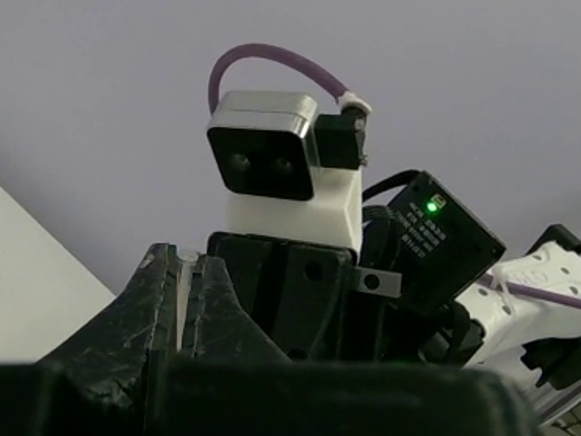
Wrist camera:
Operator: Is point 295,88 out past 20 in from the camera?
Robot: yep
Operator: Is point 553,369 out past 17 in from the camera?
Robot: yep
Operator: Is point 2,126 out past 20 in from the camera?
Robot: yep
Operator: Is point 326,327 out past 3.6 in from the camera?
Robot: yep
